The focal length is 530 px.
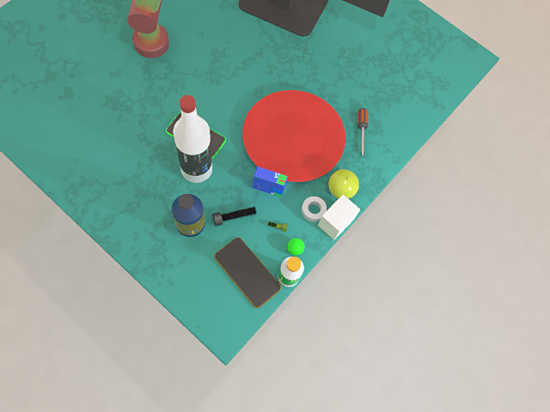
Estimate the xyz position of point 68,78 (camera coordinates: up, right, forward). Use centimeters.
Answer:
(32.5, -52.6, 135.8)

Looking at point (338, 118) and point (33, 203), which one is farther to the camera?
point (33, 203)

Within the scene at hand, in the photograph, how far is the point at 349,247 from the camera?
84.78 inches

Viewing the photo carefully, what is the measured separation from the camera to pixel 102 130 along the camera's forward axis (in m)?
1.314

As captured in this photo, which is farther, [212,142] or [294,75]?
[294,75]

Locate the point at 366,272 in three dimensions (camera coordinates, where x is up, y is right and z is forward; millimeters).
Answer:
(-265, 364, 2122)

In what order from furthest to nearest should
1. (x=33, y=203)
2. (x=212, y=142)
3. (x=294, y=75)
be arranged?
(x=33, y=203), (x=294, y=75), (x=212, y=142)

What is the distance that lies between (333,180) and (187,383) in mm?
1066

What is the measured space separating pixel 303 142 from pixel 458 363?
3.915 feet

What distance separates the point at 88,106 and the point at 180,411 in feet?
3.707

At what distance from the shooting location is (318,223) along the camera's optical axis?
1256 millimetres

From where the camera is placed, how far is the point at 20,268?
202.2cm

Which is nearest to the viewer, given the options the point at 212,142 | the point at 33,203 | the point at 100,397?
the point at 212,142

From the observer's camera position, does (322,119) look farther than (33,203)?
No

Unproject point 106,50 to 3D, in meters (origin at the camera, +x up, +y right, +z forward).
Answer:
(0.409, -0.440, 1.398)

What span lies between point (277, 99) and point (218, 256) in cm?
43.8

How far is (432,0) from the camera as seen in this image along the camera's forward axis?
104.39 inches

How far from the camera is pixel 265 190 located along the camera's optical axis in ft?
4.204

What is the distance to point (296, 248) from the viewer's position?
1204mm

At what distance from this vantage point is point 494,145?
2379 mm

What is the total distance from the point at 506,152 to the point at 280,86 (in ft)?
4.614

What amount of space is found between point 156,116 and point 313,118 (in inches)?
15.58

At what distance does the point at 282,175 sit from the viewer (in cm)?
123.0
